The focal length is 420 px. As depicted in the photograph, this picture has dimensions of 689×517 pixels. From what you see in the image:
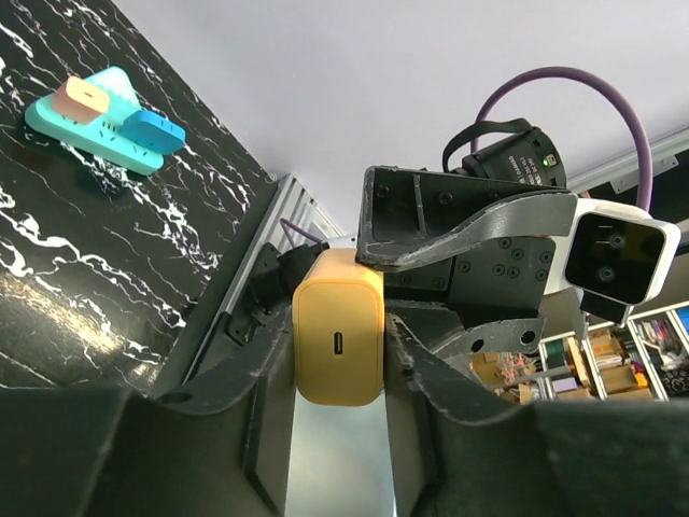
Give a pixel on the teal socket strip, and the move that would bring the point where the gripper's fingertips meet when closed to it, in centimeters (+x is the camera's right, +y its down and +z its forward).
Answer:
(102, 121), offset (-29.2, -19.0, 35.3)

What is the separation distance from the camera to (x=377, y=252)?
5.45 inches

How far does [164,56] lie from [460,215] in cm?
68.8

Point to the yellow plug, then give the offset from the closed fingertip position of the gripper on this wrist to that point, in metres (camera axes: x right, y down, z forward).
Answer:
(337,339), offset (-0.001, 0.004, -0.021)

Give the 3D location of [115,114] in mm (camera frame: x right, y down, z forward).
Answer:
(-284, -182, 513)

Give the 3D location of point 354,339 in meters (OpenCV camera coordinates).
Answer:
(0.003, 0.023, 0.127)

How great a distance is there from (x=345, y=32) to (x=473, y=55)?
209 mm

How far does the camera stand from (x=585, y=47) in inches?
25.36

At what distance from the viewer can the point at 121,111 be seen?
0.519m

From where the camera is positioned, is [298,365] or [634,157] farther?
[634,157]

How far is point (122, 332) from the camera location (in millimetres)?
468

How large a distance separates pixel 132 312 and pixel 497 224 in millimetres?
446

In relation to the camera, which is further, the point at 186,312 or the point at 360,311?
the point at 186,312

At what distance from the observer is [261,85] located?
74.1 cm

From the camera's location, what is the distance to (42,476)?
0.132 ft

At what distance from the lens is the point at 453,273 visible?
8.64 inches

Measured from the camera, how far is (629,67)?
656 mm

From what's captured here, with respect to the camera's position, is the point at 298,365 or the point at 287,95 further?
the point at 287,95

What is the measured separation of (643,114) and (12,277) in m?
0.923
